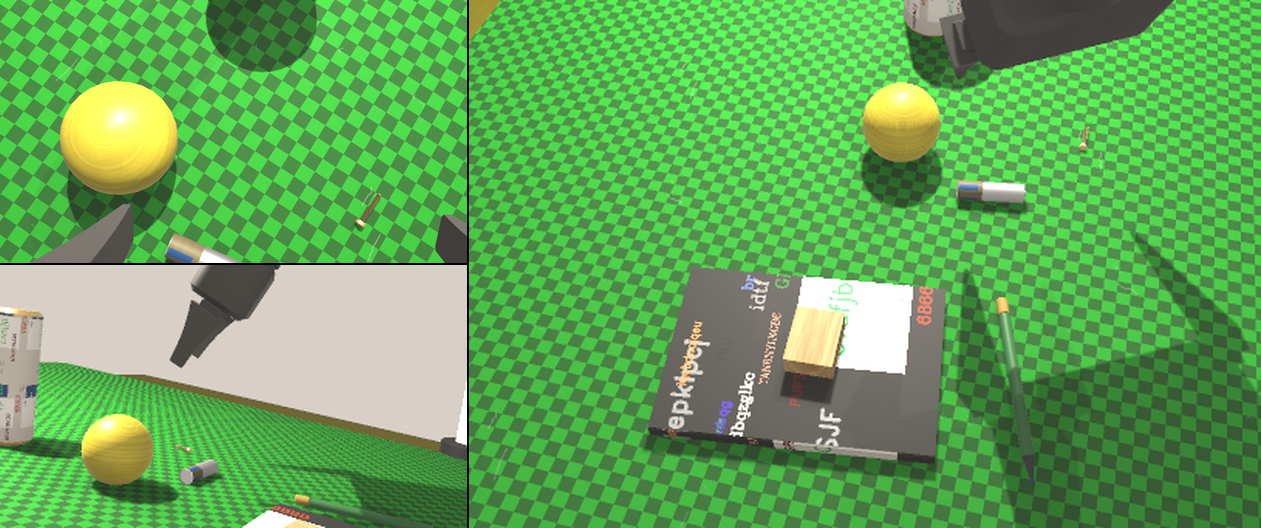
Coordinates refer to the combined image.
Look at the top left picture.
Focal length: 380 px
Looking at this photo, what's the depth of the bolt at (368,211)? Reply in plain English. Seen from the camera, the bolt at (368,211) lies at a depth of 227 millimeters.
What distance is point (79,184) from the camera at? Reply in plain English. From the lens, point (79,184) is about 228 millimeters away.
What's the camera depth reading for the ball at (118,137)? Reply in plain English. The camera is separated from the ball at (118,137) by 174 millimeters.
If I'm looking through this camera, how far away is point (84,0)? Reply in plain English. Point (84,0) sits 244 millimeters from the camera.
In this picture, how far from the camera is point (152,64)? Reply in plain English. Seen from the camera, point (152,64) lies at a depth of 239 millimeters.
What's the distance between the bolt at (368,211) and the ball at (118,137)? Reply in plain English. The distance of the bolt at (368,211) from the ball at (118,137) is about 150 millimeters.
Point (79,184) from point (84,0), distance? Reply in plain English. From point (79,184) to point (84,0) it is 116 millimeters.
